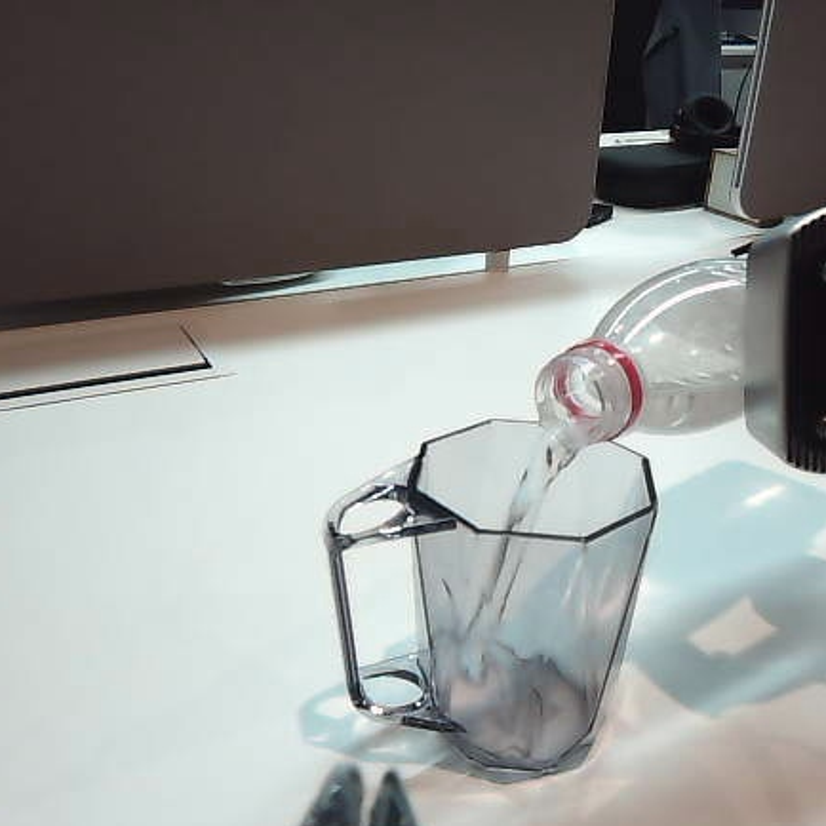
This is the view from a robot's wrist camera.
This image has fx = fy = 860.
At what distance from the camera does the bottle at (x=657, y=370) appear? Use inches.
11.3 inches.
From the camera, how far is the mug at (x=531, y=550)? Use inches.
10.0 inches.
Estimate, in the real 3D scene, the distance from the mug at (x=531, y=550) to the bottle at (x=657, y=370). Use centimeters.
7.9 centimeters.
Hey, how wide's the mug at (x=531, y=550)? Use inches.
3.9 inches.
